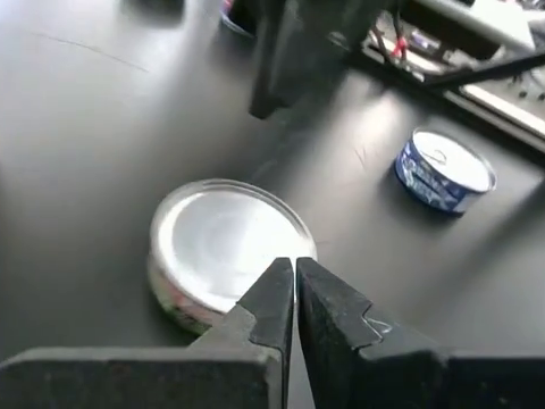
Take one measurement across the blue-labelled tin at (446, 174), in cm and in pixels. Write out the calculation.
Physical size ≈ 7.7 cm
Edge pixels: (404, 147), (478, 196)
Size in pixels = √((478 - 404)² + (196 - 147)²) = 89 px
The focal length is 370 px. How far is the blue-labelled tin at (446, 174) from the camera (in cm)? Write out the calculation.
Distance = focal length × physical size / size in pixels = 370 × 7.7 / 89 = 32.0 cm
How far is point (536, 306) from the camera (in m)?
0.29
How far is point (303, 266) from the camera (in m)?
0.10
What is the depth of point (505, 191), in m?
0.41
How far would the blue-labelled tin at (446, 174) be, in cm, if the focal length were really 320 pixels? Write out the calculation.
Distance = focal length × physical size / size in pixels = 320 × 7.7 / 89 = 27.7 cm
